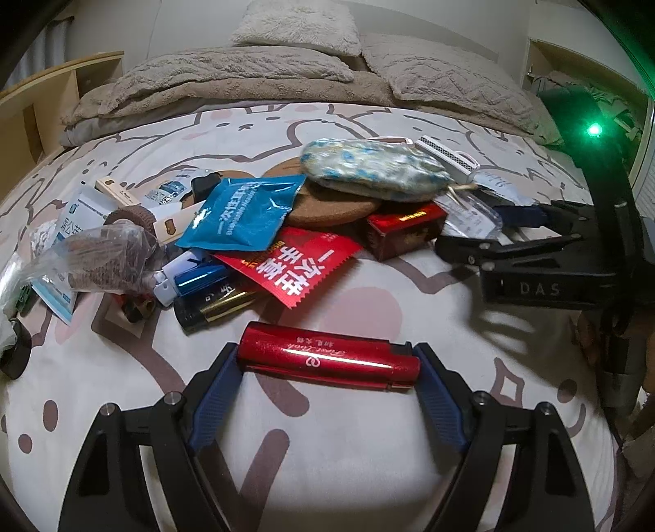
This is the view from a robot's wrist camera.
Determine whether the cork mat @ (328, 208) is positioned at a distance of less than 7 inches from the camera. Answer yes or no. Yes
Not the pixel distance, the real one: how far is the point at (360, 425) from the blue lighter @ (193, 278)? 4.1 inches
I'd like the distance from the camera to the red packet @ (299, 266). 4.7 inches
From this vantage point, how far off is the black-and-gold tube @ (209, 307)? 4.6 inches
I need to know which of the bed sheet @ (369, 471) and the blue pouch @ (242, 213) is farther from the camera. The blue pouch
depth of the flowered drawstring bag @ (373, 170) 5.3 inches
